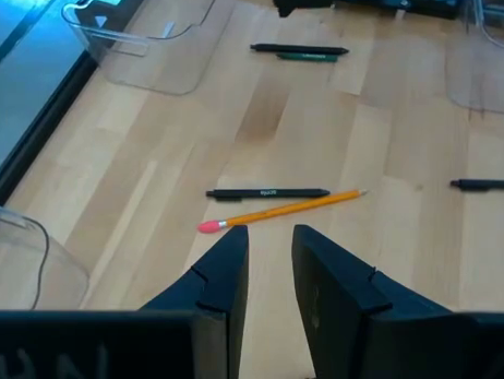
Which piece, left or right, would the black pen at (x=478, y=186) land in if the picture were sliced top to bottom at a point between the black pen at (x=478, y=186) and the orange pencil at (x=211, y=226)?
right
Suppose the black pen at (x=478, y=186) gets flicked horizontally so it crosses the whole picture before leaving. Does it go left or right?
left
If I slice the image with a vertical cut through the gripper, which piece, left or right, would not contain the orange pencil at (x=211, y=226)?
right
